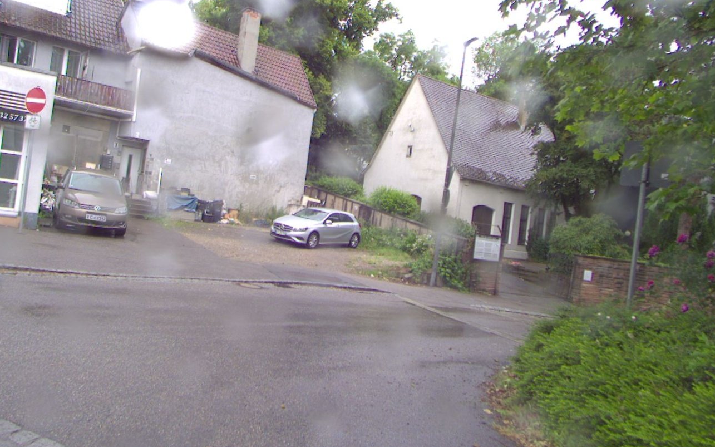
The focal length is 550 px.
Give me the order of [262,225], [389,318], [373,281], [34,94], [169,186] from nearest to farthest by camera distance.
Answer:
1. [389,318]
2. [34,94]
3. [373,281]
4. [169,186]
5. [262,225]

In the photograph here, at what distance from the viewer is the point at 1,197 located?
13028 millimetres

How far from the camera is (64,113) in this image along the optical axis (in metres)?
22.7

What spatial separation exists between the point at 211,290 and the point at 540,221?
28.9 metres

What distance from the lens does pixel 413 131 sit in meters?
34.5

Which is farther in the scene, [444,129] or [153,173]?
[444,129]

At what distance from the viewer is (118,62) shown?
2387cm

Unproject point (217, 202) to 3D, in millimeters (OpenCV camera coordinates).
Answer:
(-6621, -964, 25359)

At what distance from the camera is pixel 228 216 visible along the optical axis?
84.2 feet

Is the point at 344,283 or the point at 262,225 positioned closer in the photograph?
the point at 344,283

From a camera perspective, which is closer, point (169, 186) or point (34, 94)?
point (34, 94)

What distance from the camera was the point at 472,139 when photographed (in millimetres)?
33943

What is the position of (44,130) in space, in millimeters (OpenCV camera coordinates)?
(-7905, -2250, 13138)

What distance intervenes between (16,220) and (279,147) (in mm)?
16094

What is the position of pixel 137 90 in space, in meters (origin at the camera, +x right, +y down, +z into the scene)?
(-9.74, -5.67, 23.37)

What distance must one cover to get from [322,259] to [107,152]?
41.0 feet

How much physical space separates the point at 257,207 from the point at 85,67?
9985mm

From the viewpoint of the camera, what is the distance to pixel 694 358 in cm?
464

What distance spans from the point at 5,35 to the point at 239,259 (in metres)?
15.3

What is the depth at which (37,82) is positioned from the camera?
13.0m

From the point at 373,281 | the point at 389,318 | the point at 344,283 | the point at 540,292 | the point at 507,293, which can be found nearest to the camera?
the point at 389,318

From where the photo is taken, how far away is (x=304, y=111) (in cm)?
2826

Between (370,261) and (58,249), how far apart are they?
1060 cm
